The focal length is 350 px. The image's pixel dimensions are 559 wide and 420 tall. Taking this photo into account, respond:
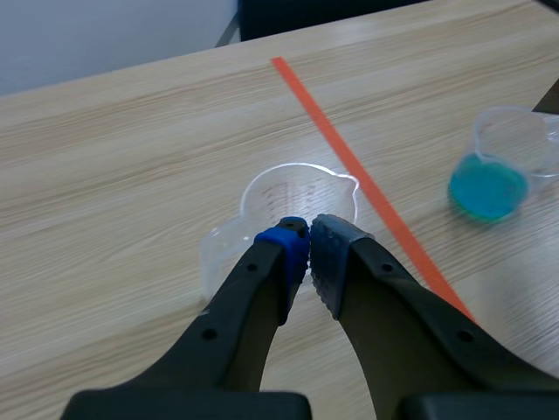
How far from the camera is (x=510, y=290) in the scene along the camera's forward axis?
32.8cm

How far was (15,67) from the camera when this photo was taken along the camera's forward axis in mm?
702

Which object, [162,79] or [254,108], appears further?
[162,79]

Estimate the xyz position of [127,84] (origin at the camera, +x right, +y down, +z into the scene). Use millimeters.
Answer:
(-226, -193, 497)

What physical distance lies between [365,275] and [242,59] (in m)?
0.530

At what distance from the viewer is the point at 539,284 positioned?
332 mm

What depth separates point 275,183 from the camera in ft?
1.021

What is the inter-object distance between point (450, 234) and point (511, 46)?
41.1 centimetres

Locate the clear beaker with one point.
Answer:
[297, 197]

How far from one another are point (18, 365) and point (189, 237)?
0.587 feet

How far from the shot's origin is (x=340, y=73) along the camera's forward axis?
515mm

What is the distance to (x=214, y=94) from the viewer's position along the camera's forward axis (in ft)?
1.594

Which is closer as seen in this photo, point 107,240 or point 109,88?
point 107,240

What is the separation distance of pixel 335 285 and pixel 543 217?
394mm

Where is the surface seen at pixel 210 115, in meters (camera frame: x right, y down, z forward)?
(-0.097, -0.137, 0.463)

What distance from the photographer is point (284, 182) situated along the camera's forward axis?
12.30 inches

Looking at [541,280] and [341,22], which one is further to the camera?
[341,22]

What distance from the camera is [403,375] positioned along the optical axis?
0.065 metres
